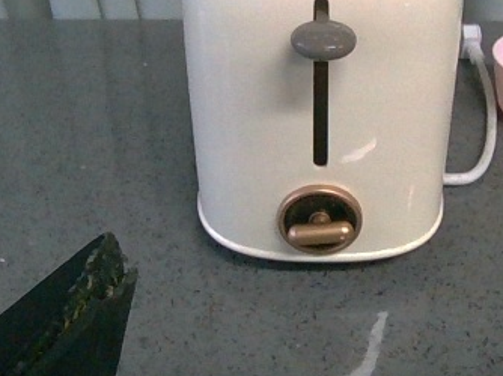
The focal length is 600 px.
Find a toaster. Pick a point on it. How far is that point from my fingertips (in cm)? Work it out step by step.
Where the fingertips would meet: pixel (370, 224), depth ~ 10.2 cm
Toaster: pixel (321, 35), depth ~ 22.0 cm
Ahead = object depth - fingertip depth = 22.0 - 10.2 = 11.8 cm
Right of the fingertips ~ -0.6 cm
Down from the fingertips ~ -4.8 cm
Distance = sqrt(ahead**2 + right**2 + down**2) = sqrt(11.8**2 + (-0.6)**2 + (-4.8)**2) = 12.8 cm
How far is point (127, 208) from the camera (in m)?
0.35
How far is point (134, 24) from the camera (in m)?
0.61
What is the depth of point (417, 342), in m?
0.27
